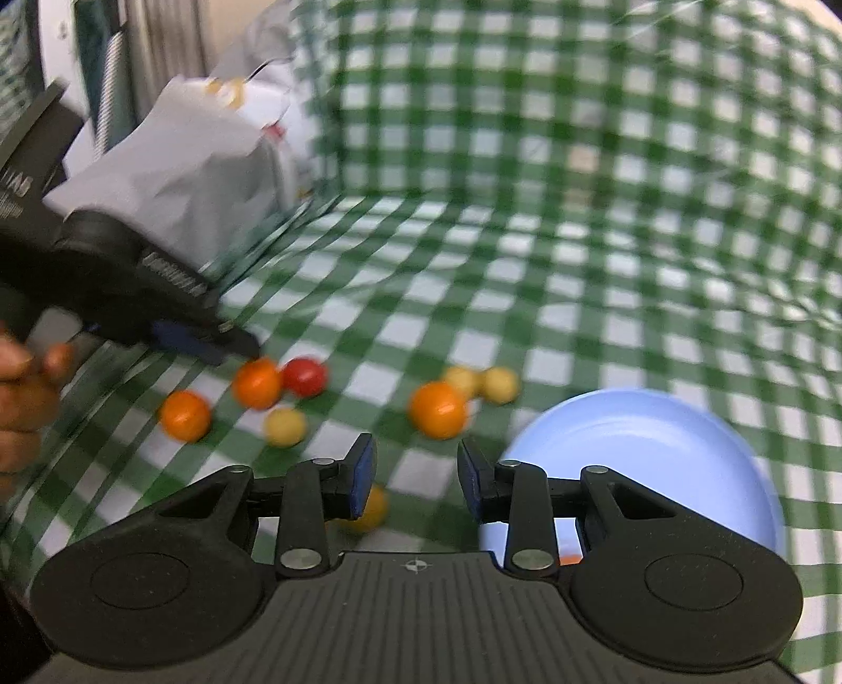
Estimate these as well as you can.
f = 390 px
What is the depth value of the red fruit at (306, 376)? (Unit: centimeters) 26.9
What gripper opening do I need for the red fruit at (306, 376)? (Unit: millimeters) 34
